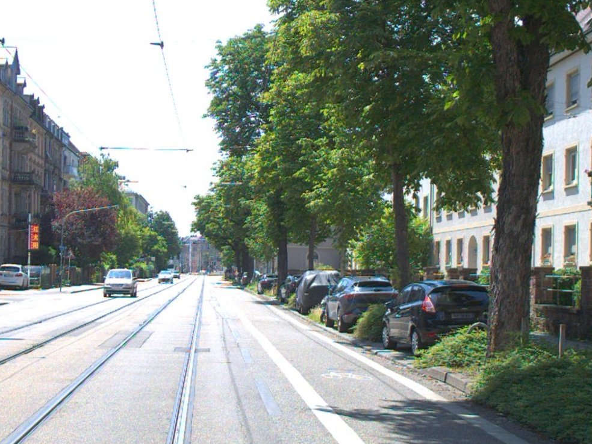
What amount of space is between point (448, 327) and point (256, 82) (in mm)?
37270

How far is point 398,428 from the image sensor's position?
9.89m

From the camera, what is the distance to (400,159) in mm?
24813

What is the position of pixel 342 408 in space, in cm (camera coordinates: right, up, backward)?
(53, -204, -1114)

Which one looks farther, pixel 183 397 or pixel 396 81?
pixel 396 81

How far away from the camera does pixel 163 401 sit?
11.0 metres

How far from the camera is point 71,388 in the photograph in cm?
1199

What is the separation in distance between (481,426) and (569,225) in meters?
31.6

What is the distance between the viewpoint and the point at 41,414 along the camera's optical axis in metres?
9.77

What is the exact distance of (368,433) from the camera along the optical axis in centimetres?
937

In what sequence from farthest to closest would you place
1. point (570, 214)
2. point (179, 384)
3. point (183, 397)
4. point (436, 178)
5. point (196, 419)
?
point (570, 214), point (436, 178), point (179, 384), point (183, 397), point (196, 419)

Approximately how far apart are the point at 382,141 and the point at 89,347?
28.8ft

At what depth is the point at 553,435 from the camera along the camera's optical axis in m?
9.88

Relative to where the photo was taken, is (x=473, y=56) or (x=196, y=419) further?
(x=473, y=56)

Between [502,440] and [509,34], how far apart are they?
9802 mm

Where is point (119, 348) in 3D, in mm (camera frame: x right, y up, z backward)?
(-3414, -2327, -18547)

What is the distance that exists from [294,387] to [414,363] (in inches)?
185

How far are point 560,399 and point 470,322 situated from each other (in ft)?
22.1

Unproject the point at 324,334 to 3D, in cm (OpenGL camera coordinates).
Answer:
(78, -293, -2667)

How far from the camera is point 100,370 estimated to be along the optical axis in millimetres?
14174

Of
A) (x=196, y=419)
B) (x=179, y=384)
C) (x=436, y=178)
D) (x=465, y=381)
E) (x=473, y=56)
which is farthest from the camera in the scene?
(x=436, y=178)

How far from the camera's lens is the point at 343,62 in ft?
75.7
